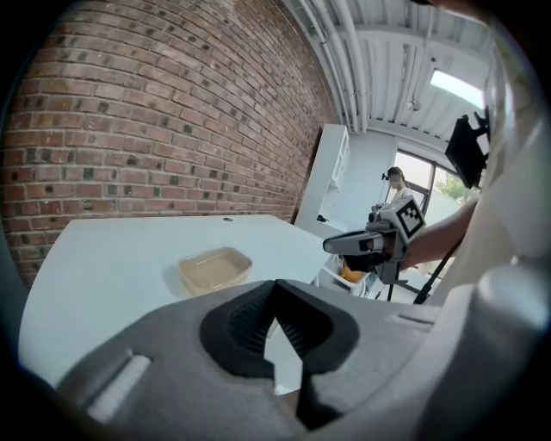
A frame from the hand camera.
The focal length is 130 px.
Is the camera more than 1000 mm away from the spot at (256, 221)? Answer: No
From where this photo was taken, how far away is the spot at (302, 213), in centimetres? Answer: 152 cm
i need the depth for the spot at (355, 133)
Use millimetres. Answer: 2106 mm
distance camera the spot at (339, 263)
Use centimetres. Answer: 117 cm
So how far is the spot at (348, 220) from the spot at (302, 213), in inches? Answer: 50 in
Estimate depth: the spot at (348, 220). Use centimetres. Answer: 226 cm
